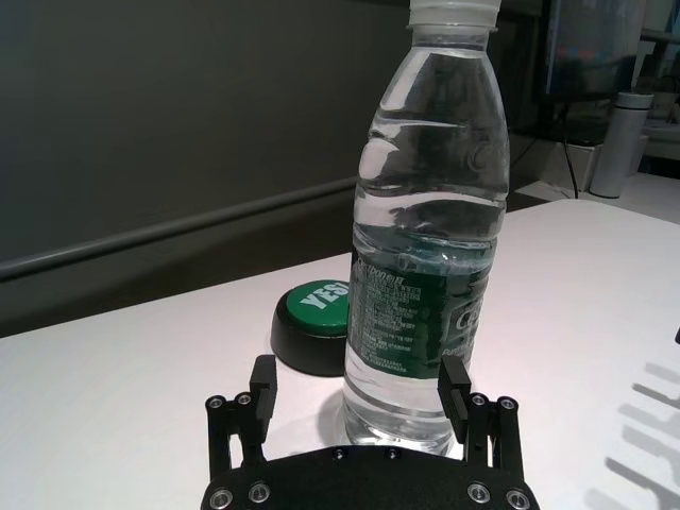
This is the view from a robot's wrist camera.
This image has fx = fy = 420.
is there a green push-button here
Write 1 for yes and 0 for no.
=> 1
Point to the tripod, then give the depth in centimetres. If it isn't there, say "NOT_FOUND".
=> NOT_FOUND
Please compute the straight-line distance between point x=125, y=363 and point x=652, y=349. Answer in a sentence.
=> The real-world distance between point x=125, y=363 and point x=652, y=349 is approximately 38.5cm.
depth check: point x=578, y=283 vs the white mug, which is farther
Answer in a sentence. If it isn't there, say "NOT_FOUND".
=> NOT_FOUND
